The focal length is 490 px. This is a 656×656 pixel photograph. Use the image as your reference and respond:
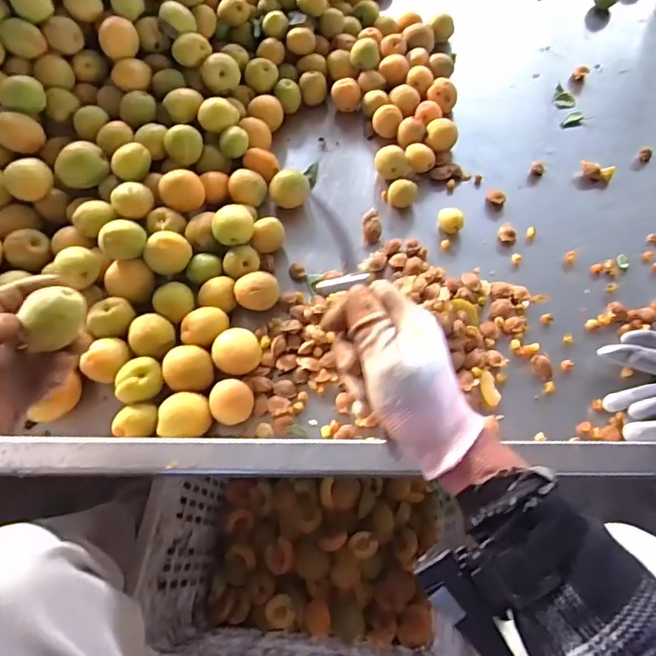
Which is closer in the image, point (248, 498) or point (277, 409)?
point (277, 409)

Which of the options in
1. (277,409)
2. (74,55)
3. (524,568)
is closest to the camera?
(524,568)

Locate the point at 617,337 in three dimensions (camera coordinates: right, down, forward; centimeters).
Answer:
(30.5, 0.9, 49.4)

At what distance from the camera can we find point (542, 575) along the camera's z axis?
0.287 metres

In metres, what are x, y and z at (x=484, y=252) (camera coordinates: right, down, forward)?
(0.188, -0.091, 0.567)

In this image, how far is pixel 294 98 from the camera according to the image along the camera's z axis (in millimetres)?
636

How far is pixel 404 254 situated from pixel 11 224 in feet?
1.452

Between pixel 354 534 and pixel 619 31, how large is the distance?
86.0cm

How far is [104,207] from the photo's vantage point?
54.7cm

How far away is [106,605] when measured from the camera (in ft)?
1.418

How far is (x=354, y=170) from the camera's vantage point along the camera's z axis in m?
0.616

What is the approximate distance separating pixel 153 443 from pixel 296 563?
394 millimetres

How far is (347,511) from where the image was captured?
0.730 metres

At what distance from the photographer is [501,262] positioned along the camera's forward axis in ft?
1.842

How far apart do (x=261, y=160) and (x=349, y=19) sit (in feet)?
0.911

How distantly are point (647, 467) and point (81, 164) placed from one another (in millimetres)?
641

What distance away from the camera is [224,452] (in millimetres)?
437

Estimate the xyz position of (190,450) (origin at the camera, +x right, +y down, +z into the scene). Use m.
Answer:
(-0.112, 0.099, 0.440)

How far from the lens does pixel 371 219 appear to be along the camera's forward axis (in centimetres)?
56.7

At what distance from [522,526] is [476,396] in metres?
0.202

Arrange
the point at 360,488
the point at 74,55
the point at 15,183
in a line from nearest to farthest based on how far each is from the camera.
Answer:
the point at 15,183 < the point at 74,55 < the point at 360,488

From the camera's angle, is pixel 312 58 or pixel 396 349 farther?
pixel 312 58
